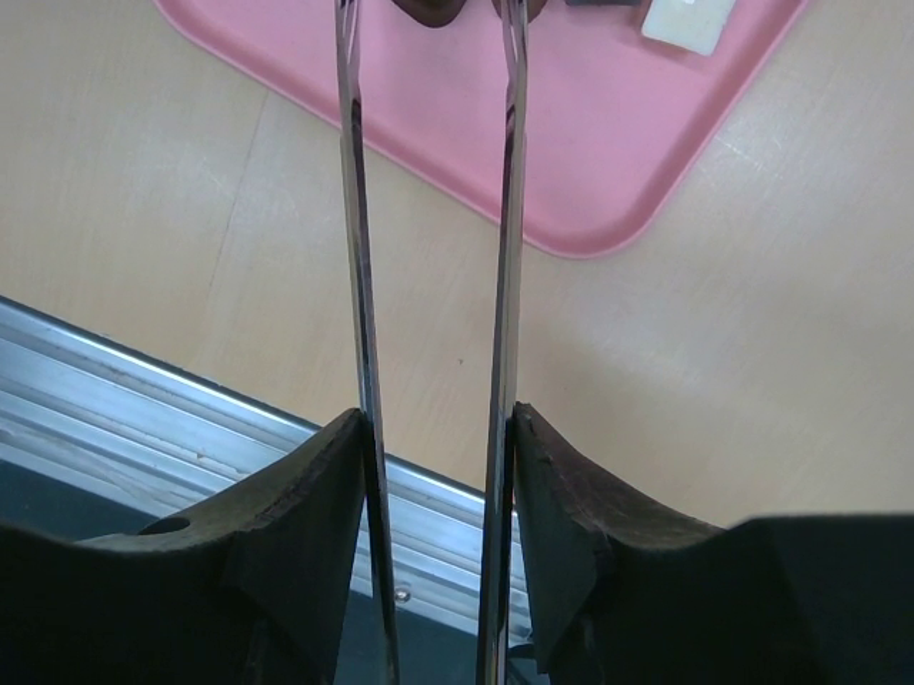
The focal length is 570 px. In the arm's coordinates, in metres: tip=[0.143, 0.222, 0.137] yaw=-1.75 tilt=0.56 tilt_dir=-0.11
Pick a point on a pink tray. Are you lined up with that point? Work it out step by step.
Pink tray: at (623, 113)
Spot straight below the gripper: (458, 313)
Error right in the picture ≈ 0.066 m
Error up in the picture ≈ 0.083 m
Picture right, in the arm's axes = (cos(yaw), sin(yaw)) = (cos(-1.75), sin(-1.75)) = (-0.178, -0.984)
Picture up, in the arm's axes = (-sin(yaw), cos(yaw)) = (0.984, -0.178)
Move = error right × picture right + error up × picture up = 0.066 × (-0.178, -0.984) + 0.083 × (0.984, -0.178) = (0.070, -0.080) m
New position = tip + move = (0.143, 0.222) + (0.070, -0.080) = (0.213, 0.142) m
Length of the move = √(0.070² + (-0.080)²) = 0.106 m
Lined up (within 0.02 m)? 0.106 ≥ 0.02, so no
